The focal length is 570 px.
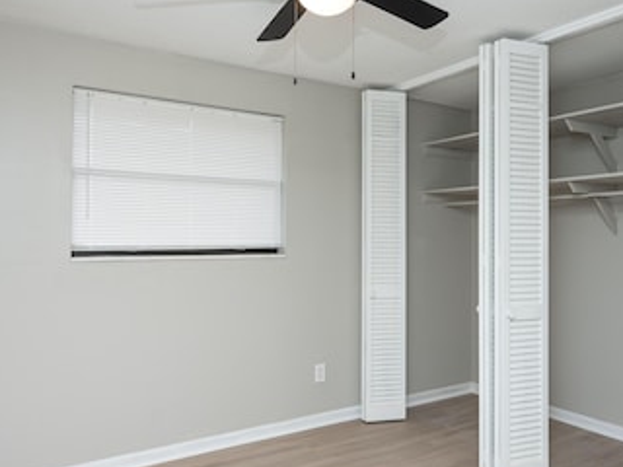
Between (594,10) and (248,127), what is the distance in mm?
2153

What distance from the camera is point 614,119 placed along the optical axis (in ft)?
11.5

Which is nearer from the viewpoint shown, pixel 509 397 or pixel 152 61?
pixel 509 397

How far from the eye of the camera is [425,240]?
4.62 m

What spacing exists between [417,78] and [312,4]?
7.37ft

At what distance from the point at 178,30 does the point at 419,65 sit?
1.51 m

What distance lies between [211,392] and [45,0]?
233 centimetres

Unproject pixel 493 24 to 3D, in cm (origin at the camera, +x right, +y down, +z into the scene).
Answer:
(97, -110, 301)

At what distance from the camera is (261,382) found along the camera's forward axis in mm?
3812

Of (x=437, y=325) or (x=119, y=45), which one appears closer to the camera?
(x=119, y=45)

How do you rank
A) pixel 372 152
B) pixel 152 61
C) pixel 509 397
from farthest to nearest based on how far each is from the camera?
1. pixel 372 152
2. pixel 152 61
3. pixel 509 397

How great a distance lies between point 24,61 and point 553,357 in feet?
13.0

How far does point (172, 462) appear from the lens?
3419mm

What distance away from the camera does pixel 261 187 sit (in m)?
3.92

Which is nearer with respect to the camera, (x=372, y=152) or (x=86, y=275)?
(x=86, y=275)

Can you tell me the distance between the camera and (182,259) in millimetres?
3572

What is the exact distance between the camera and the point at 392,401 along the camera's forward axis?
411 cm

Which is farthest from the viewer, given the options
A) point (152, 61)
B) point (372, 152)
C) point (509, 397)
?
point (372, 152)

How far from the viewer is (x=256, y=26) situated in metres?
3.13

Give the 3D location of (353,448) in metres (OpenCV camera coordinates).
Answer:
(0.28, 1.40, 3.57)

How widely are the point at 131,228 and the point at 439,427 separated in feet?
8.16

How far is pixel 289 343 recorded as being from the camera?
12.9ft

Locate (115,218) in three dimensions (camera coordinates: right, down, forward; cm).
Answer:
(-112, -7, 340)
